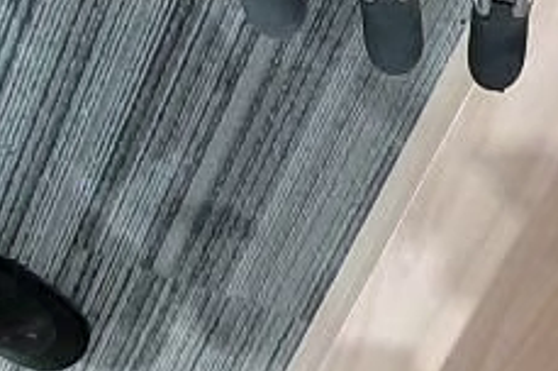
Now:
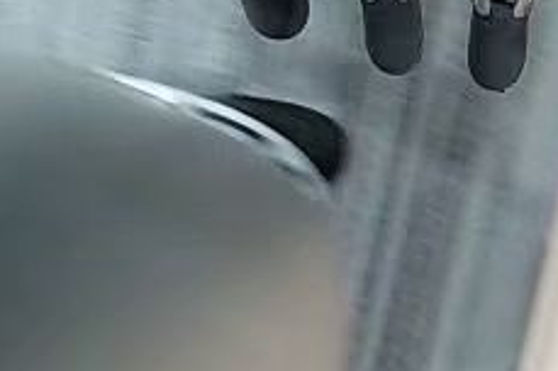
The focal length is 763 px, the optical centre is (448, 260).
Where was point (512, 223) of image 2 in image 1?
[364, 129]
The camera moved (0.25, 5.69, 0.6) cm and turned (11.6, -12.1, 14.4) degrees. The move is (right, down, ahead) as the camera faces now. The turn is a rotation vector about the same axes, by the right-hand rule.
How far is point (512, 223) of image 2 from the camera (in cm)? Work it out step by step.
Match in image 1: (364, 129)
Lens distortion: small
Corrected for the turn = (364, 129) rotated by (-11.6, 12.1, -14.4) degrees = (514, 288)
Disparity in y = 288 - 223 = 65 px
Pixels from centre = 288 - 260 = 28 px
Depth = (focal length * move down - pixels from centre * move ahead) / disparity = (763 * 5.69 - 28 * 0.6) / 65 = (4341.47 - 16.8) / 65 = 4324.67 / 65 = 66.5 cm
